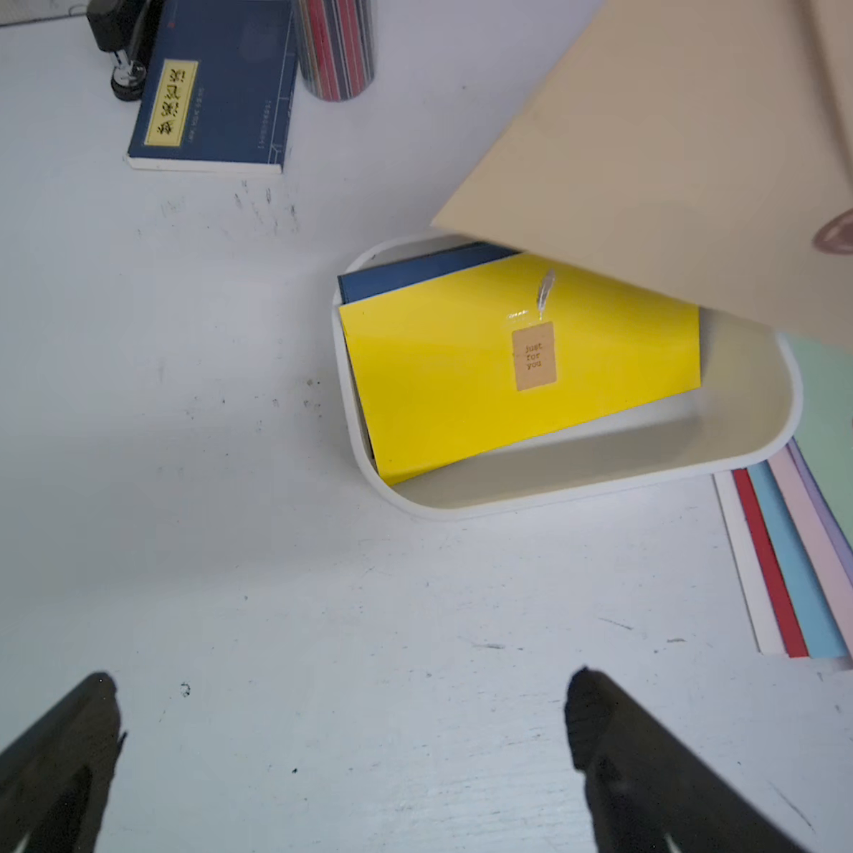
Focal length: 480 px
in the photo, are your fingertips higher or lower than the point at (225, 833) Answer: Higher.
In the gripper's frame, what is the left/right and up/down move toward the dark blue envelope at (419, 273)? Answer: Right: 3.6 centimetres / up: 3.7 centimetres.
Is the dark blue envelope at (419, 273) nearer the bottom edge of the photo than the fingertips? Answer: No.
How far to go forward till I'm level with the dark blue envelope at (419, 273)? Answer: Approx. 21.3 centimetres.
